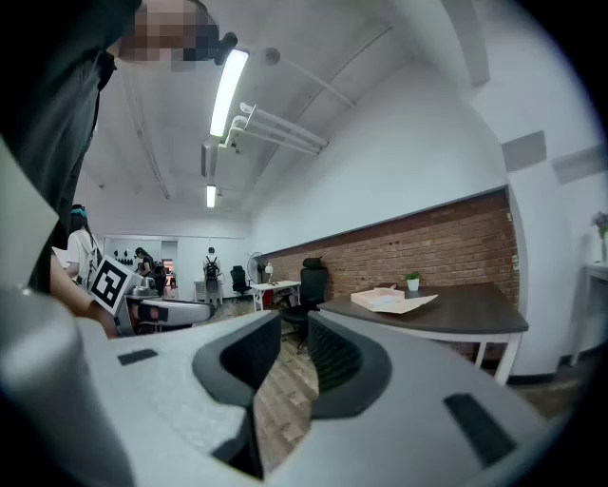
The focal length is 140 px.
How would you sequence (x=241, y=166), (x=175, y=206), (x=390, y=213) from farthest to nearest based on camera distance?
(x=175, y=206), (x=241, y=166), (x=390, y=213)

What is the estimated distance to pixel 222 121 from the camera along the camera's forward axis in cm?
136.5

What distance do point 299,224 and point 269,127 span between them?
5.175ft

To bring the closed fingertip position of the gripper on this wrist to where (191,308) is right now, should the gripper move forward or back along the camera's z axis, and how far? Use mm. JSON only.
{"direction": "forward", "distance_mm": 70}

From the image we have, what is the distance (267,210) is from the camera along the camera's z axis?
3.793m

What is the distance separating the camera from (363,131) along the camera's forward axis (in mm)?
1379

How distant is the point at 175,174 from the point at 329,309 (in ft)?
13.988

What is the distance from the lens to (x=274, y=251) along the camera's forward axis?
3422mm

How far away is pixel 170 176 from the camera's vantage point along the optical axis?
271.7 cm

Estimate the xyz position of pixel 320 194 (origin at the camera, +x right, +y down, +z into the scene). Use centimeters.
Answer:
(36.3, -71.9, 204.9)

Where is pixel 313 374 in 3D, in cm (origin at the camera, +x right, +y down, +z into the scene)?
(17.5, 129.6, 110.9)

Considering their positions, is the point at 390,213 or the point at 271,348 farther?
the point at 390,213

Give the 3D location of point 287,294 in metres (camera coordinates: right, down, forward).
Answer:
(-0.135, 0.786, 2.098)

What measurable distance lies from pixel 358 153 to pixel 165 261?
5.783m

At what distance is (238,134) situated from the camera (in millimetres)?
1987

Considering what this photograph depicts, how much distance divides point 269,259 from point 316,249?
2.005m

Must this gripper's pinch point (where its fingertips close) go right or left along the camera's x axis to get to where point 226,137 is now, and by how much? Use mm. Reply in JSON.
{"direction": "left", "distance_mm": 1016}

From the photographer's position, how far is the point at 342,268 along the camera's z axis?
186.7 centimetres

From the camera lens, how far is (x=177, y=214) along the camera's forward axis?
3797 mm

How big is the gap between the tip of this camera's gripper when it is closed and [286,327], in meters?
2.496

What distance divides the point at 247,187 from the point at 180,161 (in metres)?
1.784

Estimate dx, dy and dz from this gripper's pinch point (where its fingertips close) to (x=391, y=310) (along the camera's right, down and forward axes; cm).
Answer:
(54.1, 32.6, 56.1)

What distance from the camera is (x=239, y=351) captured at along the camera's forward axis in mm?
61

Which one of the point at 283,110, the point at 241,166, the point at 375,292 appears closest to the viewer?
the point at 375,292

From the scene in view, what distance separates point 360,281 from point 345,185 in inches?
47.34

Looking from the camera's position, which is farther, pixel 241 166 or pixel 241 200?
pixel 241 200

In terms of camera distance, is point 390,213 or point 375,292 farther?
point 390,213
